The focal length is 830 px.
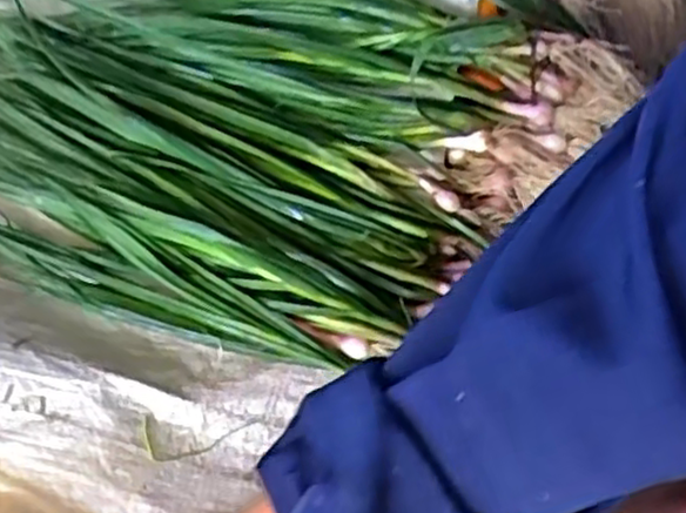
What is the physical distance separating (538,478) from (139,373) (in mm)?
327

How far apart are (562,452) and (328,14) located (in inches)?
18.10

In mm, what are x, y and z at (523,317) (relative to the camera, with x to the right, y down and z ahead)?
(58, 20, 262)

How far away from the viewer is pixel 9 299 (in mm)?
573

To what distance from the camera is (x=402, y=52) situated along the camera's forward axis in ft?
2.052

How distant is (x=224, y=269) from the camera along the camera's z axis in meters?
0.559

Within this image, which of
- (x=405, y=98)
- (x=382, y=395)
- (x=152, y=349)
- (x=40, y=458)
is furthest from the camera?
(x=405, y=98)

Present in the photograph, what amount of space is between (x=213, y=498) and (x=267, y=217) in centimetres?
18.6

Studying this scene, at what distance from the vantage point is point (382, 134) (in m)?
0.615

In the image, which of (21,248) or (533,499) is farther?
(21,248)

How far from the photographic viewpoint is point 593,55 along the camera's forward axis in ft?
2.020

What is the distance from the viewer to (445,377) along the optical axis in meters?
0.274

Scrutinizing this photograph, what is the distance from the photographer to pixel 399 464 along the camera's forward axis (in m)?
0.284

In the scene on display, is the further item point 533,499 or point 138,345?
point 138,345

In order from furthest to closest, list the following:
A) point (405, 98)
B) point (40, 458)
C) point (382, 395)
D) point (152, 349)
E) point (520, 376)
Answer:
point (405, 98) → point (152, 349) → point (40, 458) → point (382, 395) → point (520, 376)

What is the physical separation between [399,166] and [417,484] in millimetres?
353

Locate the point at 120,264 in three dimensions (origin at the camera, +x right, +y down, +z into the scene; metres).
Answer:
(-0.148, 0.007, 0.583)

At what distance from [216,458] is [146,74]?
11.56 inches

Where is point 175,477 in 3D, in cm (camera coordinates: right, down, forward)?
(-10.1, 13.5, 50.9)

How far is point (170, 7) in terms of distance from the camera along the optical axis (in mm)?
671

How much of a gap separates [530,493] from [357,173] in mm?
357

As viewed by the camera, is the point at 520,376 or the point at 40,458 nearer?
the point at 520,376

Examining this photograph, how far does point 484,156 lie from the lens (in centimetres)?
59.7
